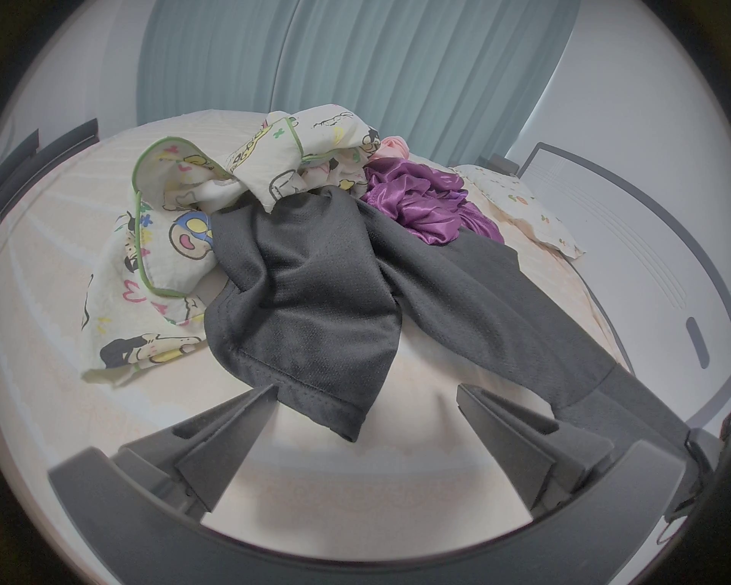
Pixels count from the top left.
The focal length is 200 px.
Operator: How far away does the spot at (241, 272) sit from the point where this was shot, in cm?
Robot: Estimated at 10.0 cm.
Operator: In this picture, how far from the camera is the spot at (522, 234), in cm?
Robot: 51.9 cm, roughly.
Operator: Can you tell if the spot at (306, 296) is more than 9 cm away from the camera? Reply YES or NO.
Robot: YES
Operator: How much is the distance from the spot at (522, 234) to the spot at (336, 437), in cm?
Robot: Looks like 73.2 cm.
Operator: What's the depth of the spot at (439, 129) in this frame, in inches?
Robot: Around 41.7 in.
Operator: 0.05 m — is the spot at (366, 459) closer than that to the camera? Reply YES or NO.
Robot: NO
